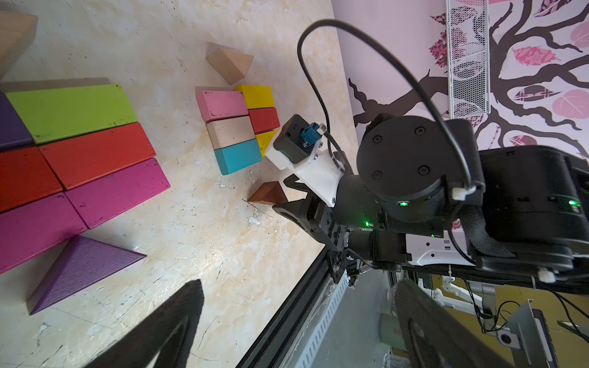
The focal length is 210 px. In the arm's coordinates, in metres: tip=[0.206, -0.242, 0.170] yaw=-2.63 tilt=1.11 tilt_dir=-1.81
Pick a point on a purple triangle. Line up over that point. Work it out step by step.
Purple triangle: pixel (80, 270)
Where the gripper would land: (153, 263)
Gap right in the image ≈ -0.053 m
Gap up in the image ≈ 0.003 m
Image right, in the arm's axes = (cos(yaw), sin(yaw)) = (cos(-2.63), sin(-2.63)) = (-0.872, -0.490)
Image up, in the arm's axes = (-sin(yaw), cos(yaw)) = (0.490, -0.872)
Move = gap right × image right + gap up × image up = -0.053 × (-0.872, -0.490) + 0.003 × (0.490, -0.872) = (0.048, 0.023) m
New position = tip + move = (0.206, -0.242) + (0.048, 0.023) = (0.254, -0.219) m
Distance to move = √(0.048² + 0.023²) = 0.053 m
Lined up before the move (within 0.02 m)? 0.053 ≥ 0.02, so no
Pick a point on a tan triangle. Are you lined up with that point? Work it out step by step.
Tan triangle: pixel (231, 63)
Where the gripper would land: (153, 263)
Gap right in the image ≈ 0.039 m
Gap up in the image ≈ 0.210 m
Image right, in the arm's axes = (cos(yaw), sin(yaw)) = (cos(-2.63), sin(-2.63)) = (-0.872, -0.490)
Image up, in the arm's axes = (-sin(yaw), cos(yaw)) = (0.490, -0.872)
Move = gap right × image right + gap up × image up = 0.039 × (-0.872, -0.490) + 0.210 × (0.490, -0.872) = (0.069, -0.202) m
New position = tip + move = (0.206, -0.242) + (0.069, -0.202) = (0.275, -0.444) m
Distance to move = √(0.069² + (-0.202)²) = 0.213 m
Lined up (within 0.02 m)? 0.213 ≥ 0.02, so no
